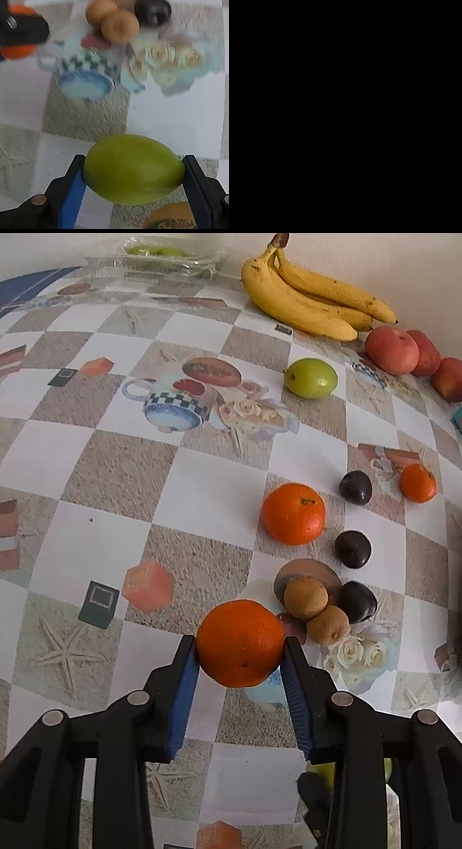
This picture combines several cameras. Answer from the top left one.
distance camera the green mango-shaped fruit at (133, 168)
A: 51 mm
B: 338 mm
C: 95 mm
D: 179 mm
C
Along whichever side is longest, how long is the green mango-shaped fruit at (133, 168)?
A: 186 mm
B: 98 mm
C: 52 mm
C
